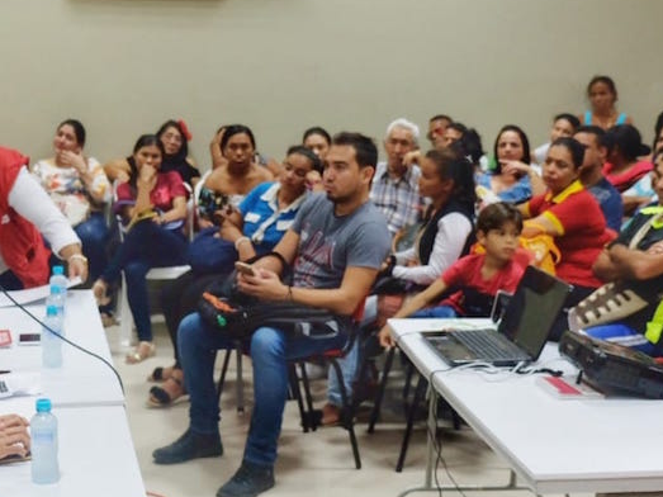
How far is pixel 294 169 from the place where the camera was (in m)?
5.14

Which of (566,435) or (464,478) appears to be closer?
(566,435)

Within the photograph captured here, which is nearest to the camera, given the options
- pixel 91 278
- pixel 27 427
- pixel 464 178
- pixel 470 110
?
pixel 27 427

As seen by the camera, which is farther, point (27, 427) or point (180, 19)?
point (180, 19)

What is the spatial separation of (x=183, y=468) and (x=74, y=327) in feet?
3.56

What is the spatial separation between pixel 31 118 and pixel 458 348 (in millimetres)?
4664

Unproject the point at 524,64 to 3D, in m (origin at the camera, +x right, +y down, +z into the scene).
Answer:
(1.40, -1.35, 7.71)

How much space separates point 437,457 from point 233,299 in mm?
992

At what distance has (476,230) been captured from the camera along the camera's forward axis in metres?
4.60

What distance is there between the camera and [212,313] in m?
4.01

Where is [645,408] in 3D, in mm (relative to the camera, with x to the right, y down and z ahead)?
(792, 406, 2727)

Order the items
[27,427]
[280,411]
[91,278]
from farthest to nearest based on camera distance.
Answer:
[91,278] → [280,411] → [27,427]

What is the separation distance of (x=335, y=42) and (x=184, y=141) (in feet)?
4.62

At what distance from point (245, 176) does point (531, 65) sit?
2.84m

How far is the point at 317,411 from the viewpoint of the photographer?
4755mm

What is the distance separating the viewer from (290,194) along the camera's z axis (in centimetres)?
523

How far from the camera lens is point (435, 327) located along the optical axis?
11.8 ft

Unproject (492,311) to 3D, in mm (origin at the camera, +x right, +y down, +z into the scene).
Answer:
(626, 245, 4150)

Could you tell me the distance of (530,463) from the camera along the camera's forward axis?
2.30 metres

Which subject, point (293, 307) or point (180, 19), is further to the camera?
point (180, 19)

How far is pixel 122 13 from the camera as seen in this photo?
23.2 feet

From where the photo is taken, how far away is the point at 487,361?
3.10 metres

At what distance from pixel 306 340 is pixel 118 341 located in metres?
2.40
